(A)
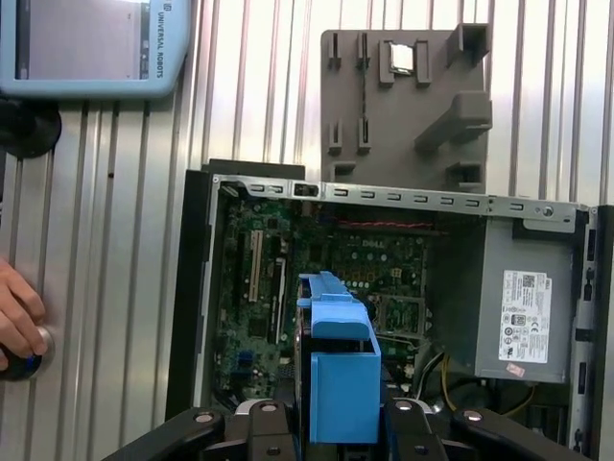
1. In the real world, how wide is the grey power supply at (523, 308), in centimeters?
about 14.9cm
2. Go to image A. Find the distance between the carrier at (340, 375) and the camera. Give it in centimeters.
about 11.2cm
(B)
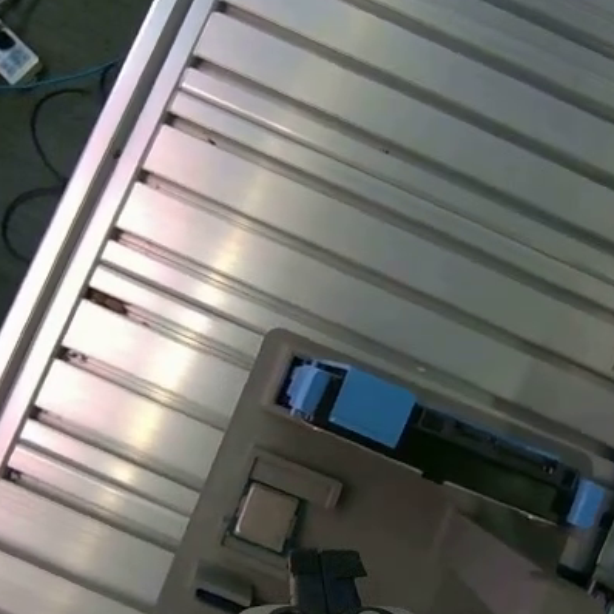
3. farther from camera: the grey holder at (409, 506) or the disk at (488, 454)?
the grey holder
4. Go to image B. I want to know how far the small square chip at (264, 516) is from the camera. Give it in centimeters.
about 35.7cm
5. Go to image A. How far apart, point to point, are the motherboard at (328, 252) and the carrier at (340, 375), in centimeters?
about 35.6cm
